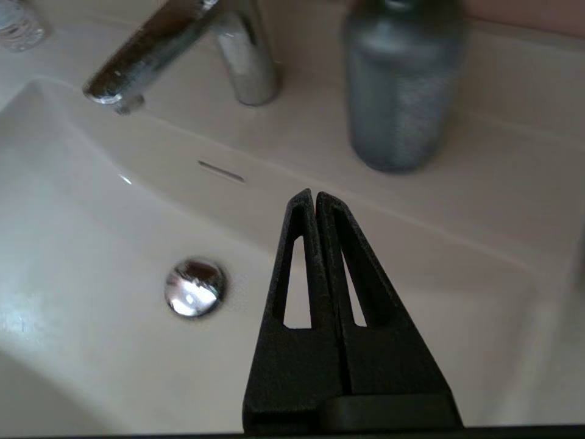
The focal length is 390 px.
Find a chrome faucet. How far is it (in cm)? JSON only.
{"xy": [183, 20], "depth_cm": 27.8}
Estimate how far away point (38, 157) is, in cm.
51.8
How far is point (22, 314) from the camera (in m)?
0.445
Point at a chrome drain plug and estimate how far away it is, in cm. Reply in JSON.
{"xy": [197, 281], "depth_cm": 42.4}
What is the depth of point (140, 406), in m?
0.378
